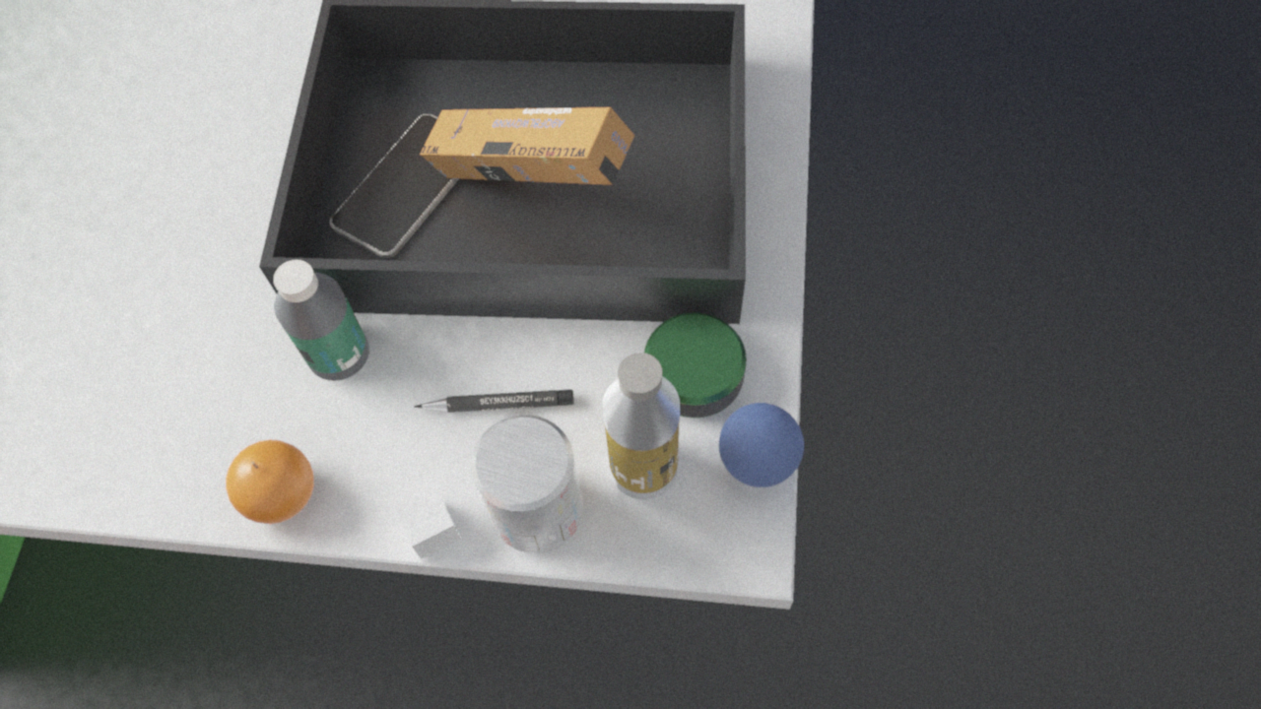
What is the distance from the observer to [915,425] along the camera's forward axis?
173.6 cm

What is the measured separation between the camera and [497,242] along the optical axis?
0.978m

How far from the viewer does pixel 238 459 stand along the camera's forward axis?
2.724 feet

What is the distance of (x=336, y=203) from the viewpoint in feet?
3.288

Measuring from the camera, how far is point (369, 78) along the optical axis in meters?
1.070

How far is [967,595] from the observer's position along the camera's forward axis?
161.0cm

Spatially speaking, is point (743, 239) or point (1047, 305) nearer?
point (743, 239)

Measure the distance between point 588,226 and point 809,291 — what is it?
3.075ft

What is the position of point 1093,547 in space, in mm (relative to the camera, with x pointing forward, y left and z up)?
(1638, -704, -293)

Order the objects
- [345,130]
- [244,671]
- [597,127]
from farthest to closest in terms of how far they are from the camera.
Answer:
[244,671], [345,130], [597,127]

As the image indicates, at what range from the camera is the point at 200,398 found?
3.010ft

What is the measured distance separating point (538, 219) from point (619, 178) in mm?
86

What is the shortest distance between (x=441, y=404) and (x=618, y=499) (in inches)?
6.61

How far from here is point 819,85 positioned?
2.060 m

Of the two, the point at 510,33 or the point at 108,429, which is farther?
the point at 510,33

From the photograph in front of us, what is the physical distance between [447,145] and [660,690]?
0.926 m

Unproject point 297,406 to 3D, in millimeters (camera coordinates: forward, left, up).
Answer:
(912, 282, -44)
